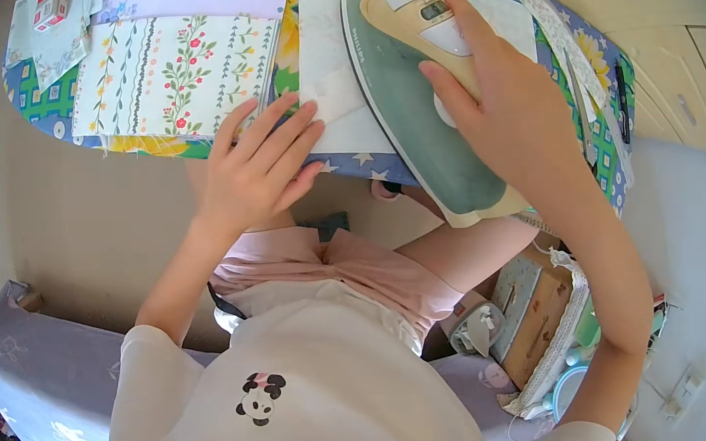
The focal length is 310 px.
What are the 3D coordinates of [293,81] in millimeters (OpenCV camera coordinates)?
(-50, -126, 250)

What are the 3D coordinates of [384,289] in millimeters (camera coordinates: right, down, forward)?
(50, 108, 475)

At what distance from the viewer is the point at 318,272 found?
470 mm

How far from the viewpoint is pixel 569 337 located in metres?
0.556

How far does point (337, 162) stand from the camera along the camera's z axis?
10.94 inches

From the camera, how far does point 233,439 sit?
0.559ft

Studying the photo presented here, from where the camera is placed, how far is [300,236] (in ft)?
1.746

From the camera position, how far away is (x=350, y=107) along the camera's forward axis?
0.268 m

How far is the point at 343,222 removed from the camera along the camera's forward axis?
74.3 cm

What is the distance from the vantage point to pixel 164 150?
0.239m

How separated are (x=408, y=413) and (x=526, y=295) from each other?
2.425 ft

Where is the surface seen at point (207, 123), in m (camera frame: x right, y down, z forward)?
(-0.127, -0.088, 0.239)

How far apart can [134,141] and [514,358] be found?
1016mm

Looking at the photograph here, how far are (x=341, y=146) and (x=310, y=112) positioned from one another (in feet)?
0.141

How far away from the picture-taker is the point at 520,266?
821 millimetres
